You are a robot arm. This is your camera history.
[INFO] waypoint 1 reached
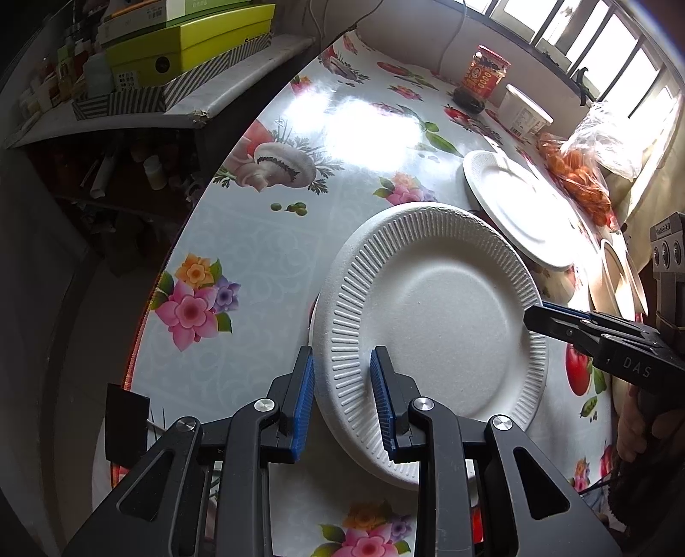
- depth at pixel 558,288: 21.6cm.
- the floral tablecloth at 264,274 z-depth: 15.3cm.
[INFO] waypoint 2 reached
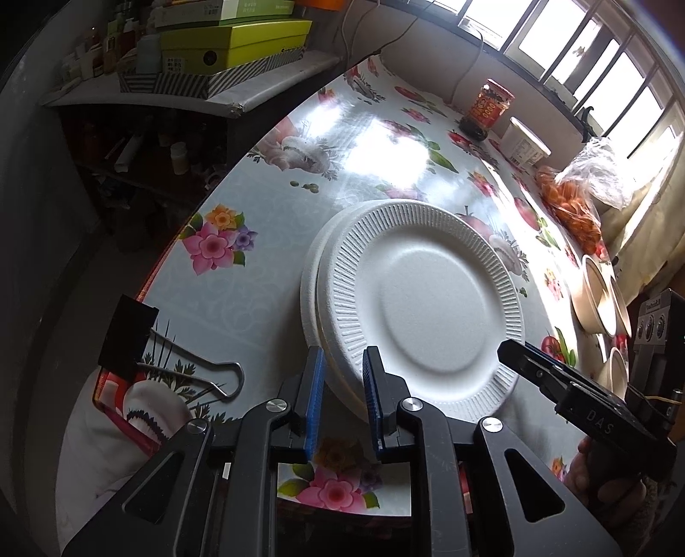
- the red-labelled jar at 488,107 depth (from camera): 35.5cm.
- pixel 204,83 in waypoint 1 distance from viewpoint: 24.0cm.
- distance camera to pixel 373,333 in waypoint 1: 13.1cm.
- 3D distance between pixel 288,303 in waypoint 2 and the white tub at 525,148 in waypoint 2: 56.9cm.
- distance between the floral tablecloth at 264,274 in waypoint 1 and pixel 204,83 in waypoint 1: 31.7cm.
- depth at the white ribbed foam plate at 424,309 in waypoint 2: 16.7cm.
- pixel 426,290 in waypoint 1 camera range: 14.9cm.
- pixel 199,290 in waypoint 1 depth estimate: 13.9cm.
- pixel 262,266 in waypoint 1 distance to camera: 15.4cm.
